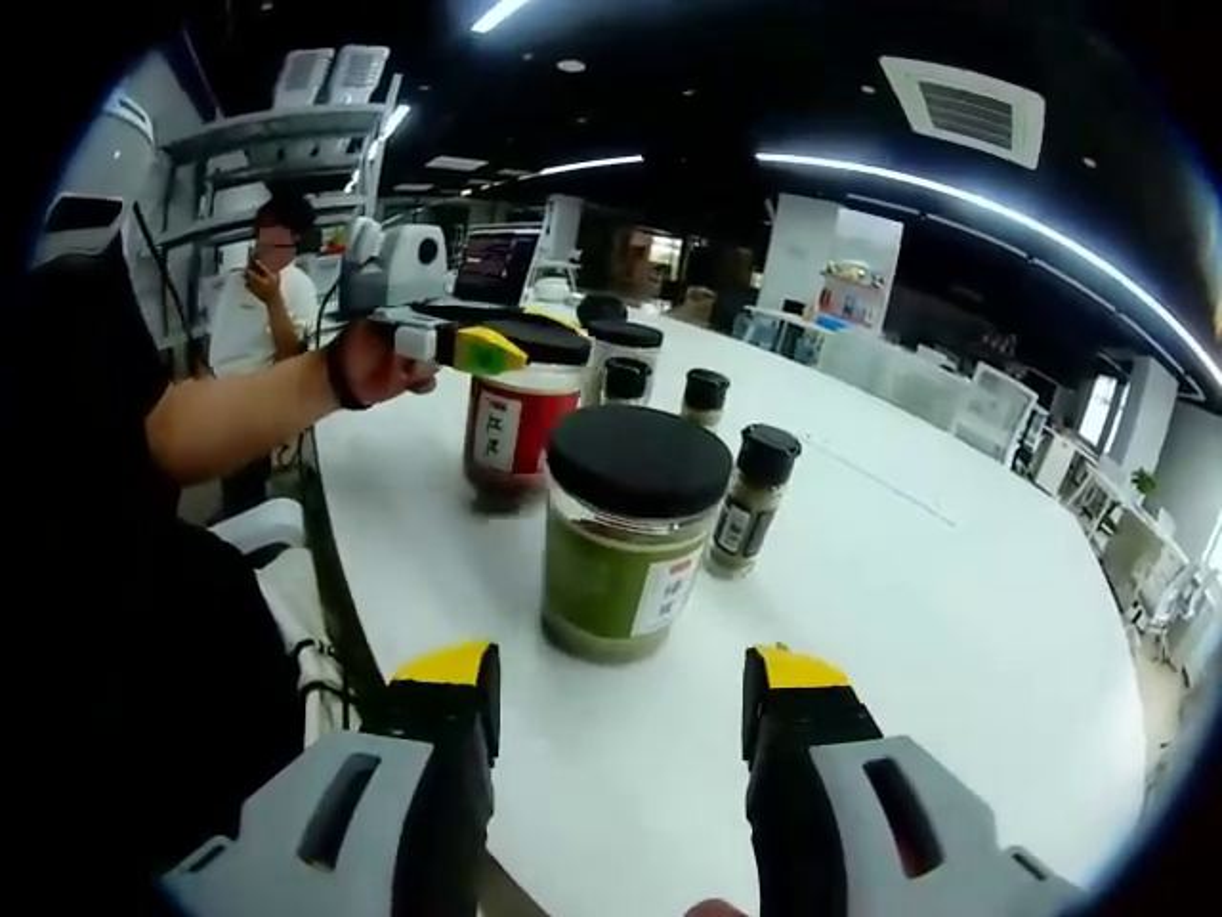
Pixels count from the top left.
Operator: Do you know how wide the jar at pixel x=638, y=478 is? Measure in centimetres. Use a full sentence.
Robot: Width-wise, the jar at pixel x=638, y=478 comes in at 7.2 centimetres.
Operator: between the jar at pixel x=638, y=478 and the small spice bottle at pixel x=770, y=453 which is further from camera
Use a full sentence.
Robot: Checking the jar at pixel x=638, y=478 against the small spice bottle at pixel x=770, y=453, the farther from the camera turns out to be the small spice bottle.
